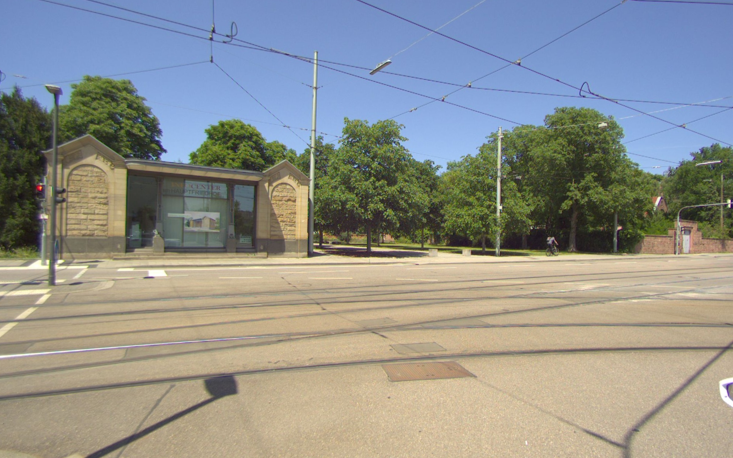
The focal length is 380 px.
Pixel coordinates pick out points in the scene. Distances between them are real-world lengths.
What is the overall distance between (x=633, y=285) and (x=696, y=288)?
5.95 feet

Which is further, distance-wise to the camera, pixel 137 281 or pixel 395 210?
pixel 395 210

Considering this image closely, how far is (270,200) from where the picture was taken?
70.7 ft

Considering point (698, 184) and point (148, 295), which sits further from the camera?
point (698, 184)

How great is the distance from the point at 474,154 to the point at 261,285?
27.1m

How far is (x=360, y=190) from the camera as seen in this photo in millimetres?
23742

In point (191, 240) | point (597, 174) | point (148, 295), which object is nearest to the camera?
point (148, 295)

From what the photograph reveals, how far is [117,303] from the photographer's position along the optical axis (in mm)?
7428

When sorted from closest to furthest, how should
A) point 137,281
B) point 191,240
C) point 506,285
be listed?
1. point 137,281
2. point 506,285
3. point 191,240

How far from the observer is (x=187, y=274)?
38.6ft

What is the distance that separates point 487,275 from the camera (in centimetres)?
1400

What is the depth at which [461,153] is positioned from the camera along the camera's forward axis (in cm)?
3319

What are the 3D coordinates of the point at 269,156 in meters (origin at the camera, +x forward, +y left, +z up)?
(39.05, 9.92, 7.14)

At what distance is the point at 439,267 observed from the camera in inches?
656

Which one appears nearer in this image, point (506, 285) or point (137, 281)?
point (137, 281)

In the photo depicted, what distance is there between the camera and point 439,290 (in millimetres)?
9995

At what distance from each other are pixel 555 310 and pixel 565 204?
104 ft

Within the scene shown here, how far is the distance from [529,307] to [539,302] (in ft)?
2.42

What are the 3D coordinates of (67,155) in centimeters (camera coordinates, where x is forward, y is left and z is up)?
(1691, 1320, 310)

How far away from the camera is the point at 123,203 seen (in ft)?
60.1

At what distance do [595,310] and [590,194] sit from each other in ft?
104

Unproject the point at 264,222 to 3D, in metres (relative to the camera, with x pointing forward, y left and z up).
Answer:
(21.27, 5.68, 0.38)

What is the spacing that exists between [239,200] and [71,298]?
17761 mm
